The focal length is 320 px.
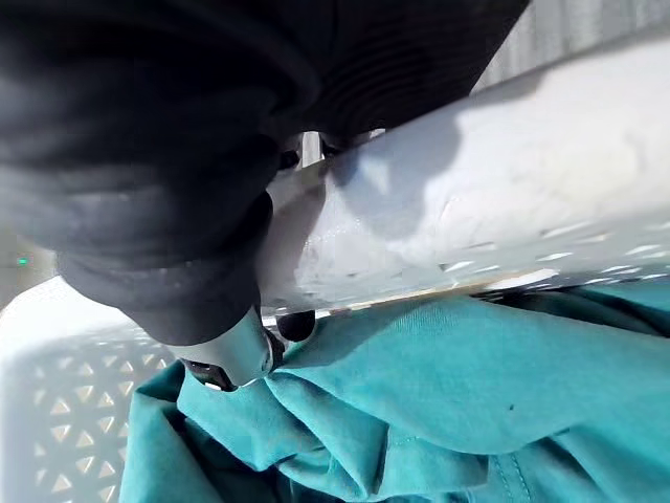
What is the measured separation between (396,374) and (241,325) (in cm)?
5.5

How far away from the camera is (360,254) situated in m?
0.07

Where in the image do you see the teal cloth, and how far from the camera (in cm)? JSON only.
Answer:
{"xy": [440, 398], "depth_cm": 9.9}

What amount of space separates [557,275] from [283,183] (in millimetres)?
80

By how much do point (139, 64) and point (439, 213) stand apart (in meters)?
0.06

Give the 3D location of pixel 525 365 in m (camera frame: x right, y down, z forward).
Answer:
(0.058, 0.029, 0.092)

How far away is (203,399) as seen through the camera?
0.415ft

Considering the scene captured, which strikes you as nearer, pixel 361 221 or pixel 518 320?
pixel 361 221

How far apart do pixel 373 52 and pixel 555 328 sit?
8.9cm

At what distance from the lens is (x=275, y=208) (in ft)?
0.25

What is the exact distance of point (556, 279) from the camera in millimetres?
96

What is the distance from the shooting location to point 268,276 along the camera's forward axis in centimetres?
8.4

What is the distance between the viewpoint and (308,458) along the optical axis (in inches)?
4.84

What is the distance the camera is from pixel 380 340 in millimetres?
105

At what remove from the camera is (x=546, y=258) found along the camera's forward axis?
7.5 centimetres

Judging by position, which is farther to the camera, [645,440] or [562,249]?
[645,440]

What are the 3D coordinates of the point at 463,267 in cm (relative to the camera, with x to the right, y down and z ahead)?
(3.4, 0.1, 7.8)

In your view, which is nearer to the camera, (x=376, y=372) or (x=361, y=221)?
(x=361, y=221)
